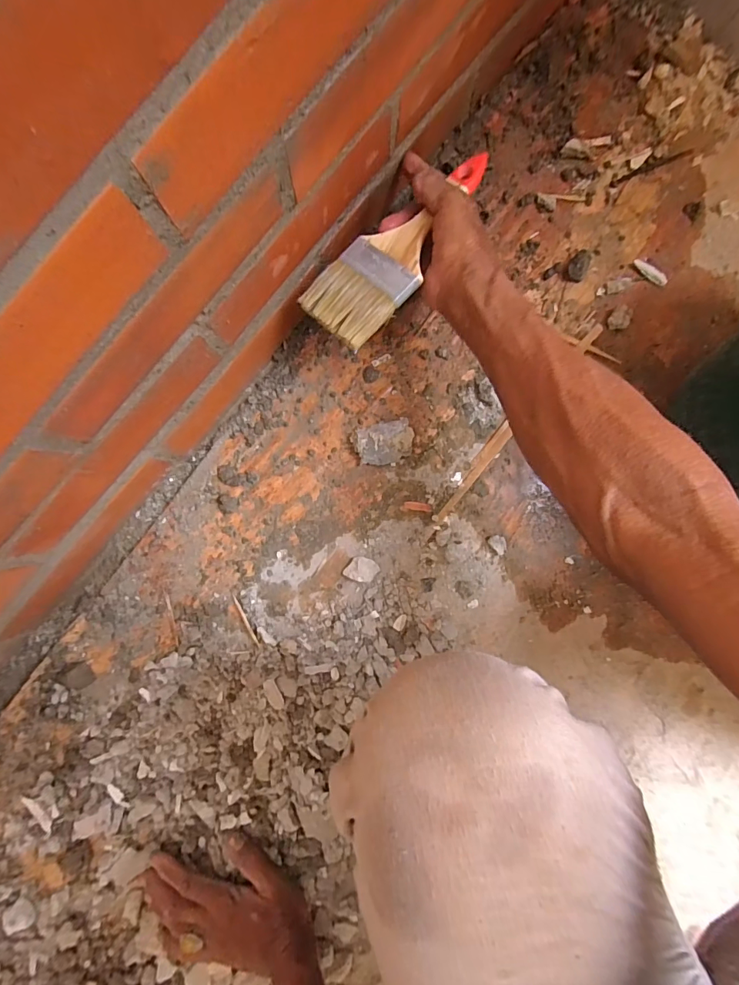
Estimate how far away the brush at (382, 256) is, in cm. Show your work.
Edge pixels: (488, 155), (320, 325)
True size across the line of sight ≈ 21.4 cm
Size in the image = √((488 − 320)² + (325 − 155)²) = 239 px
Focal length ≈ 430 px
Depth = focal length × true size ÷ size in the image = 430 × 21.4 ÷ 239 = 38.5 cm
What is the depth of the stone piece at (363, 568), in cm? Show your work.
Edge pixels: (349, 562), (374, 579)
True size across the line of sight ≈ 3.2 cm
Size in the image = √((374 − 349)² + (579 − 562)²) = 30 px
Depth = focal length × true size ÷ size in the image = 430 × 3.2 ÷ 30 = 45.9 cm
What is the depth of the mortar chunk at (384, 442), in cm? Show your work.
Edge pixels: (354, 442), (413, 442)
True size across the line of sight ≈ 6.4 cm
Size in the image = 413 − 354 = 59 px
Depth = focal length × true size ÷ size in the image = 430 × 6.4 ÷ 59 = 46.6 cm
